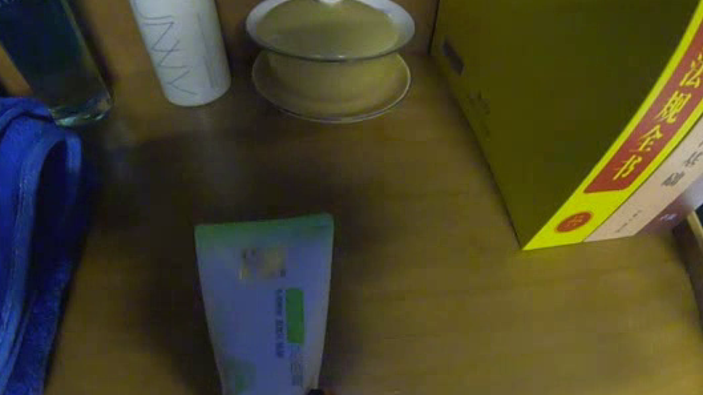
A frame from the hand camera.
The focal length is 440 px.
depth from camera for the tube seen at (265, 310)
In millimetres, please. Tell me briefly.
Maybe 127 millimeters.
Work out how far the lidded cup seen at (331, 49) is from the camera's viewpoint. In millimetres, please. Tell me briefly.
The depth is 201 millimeters.
What's the camera depth reading for the spot at (623, 361)? In millimetres, please. Tell me briefly.
Roughly 177 millimeters from the viewpoint.
